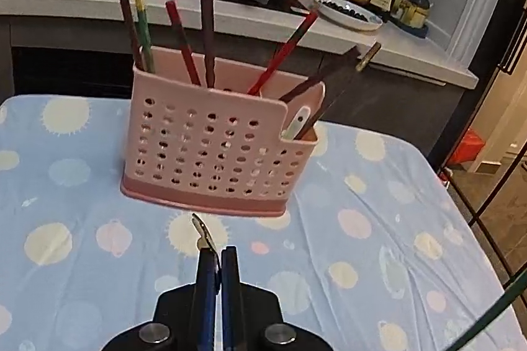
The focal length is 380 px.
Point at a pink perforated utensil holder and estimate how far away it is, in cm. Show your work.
Position in the image: (202, 149)
Opposite edges: (129, 120), (312, 153)
Size in pixels = √((312 - 129)² + (153 - 120)²) = 186 px
Actual size ≈ 17.8 cm
Distance = focal length × actual size / size in pixels = 380 × 17.8 / 186 = 36.4 cm
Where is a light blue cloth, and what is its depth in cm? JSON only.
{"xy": [39, 258], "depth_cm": 30.7}
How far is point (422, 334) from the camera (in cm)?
32.7
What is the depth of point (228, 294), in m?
0.096
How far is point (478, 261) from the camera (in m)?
0.427
